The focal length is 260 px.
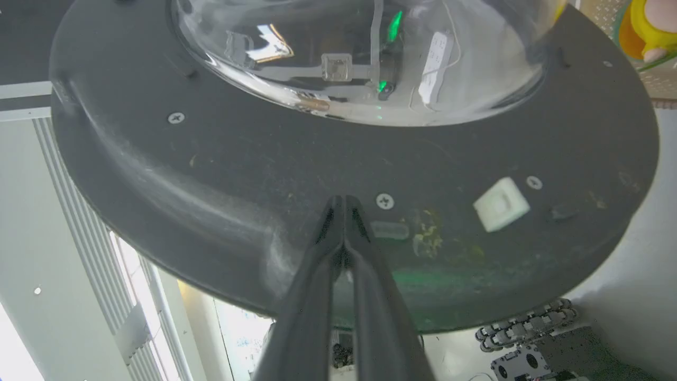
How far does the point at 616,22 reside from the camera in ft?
1.131
